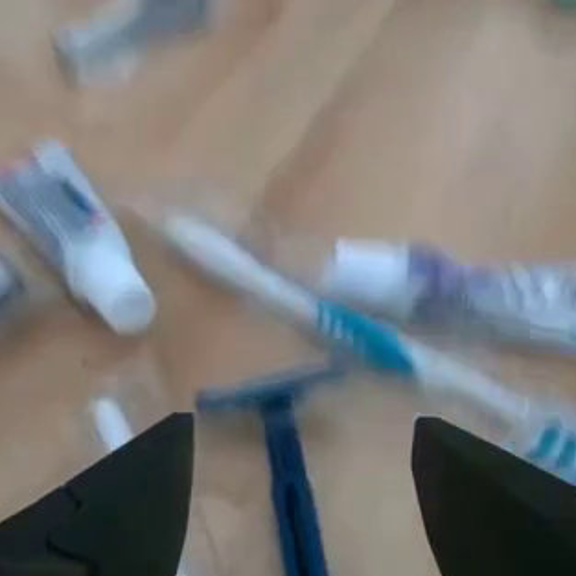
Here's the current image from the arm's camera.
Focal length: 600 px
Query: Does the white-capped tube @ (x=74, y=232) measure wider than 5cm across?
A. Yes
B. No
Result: B.
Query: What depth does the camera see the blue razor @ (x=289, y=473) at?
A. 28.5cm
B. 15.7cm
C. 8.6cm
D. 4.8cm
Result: B.
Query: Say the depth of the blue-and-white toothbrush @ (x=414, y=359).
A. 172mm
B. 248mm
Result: A.
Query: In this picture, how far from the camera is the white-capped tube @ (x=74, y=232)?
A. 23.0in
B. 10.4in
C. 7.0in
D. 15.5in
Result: C.
